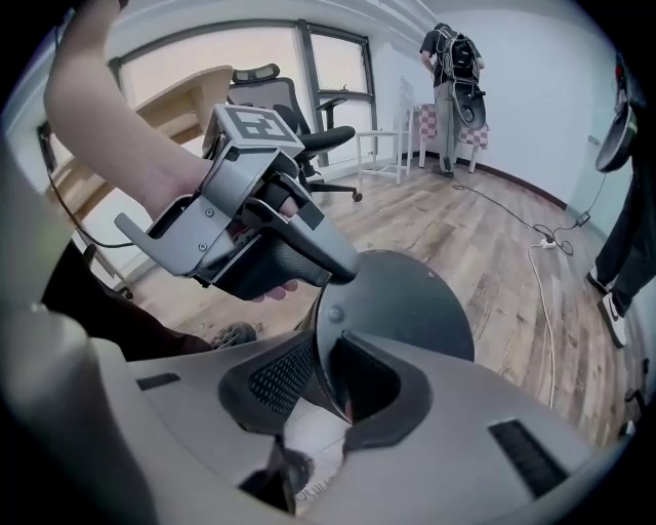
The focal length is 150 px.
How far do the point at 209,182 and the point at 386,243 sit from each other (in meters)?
0.665

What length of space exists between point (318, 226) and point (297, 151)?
2.89 inches

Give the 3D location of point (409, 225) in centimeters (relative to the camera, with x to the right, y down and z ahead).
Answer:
(41.3, -17.7, 73.3)

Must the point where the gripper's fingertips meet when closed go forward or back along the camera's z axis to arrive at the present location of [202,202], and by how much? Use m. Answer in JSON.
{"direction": "back", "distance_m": 0.027}

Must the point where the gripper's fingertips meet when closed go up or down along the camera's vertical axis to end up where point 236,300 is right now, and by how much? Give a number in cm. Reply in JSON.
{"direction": "down", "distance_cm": 10.4}

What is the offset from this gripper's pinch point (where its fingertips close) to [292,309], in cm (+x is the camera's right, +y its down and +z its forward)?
(-11.0, 10.8, 38.0)

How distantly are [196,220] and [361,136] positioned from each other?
149.2 centimetres

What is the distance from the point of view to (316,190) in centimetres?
95.0

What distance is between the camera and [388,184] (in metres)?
1.206

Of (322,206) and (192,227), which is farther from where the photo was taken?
(322,206)

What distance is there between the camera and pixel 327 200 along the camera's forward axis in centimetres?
108.4

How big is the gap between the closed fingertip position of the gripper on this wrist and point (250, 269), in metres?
0.083

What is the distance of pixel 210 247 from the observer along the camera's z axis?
0.276 ft

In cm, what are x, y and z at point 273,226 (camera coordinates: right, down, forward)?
(-3.9, -2.4, 10.5)

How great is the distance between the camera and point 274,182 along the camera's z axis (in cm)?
10.4

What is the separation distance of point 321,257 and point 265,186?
2.65 inches

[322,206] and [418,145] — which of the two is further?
[418,145]

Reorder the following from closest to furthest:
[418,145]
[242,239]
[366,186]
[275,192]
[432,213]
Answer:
[275,192] < [242,239] < [432,213] < [366,186] < [418,145]

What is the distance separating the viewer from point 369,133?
1037 mm

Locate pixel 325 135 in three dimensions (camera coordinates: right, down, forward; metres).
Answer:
(-0.015, -0.568, 0.602)

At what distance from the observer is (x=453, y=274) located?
481mm

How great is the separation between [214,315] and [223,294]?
9.5 cm

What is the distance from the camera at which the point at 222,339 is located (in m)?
0.349

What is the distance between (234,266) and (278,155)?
0.101 meters

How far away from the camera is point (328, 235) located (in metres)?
0.117

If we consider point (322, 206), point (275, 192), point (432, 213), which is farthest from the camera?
point (322, 206)

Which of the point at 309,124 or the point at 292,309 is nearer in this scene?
the point at 292,309
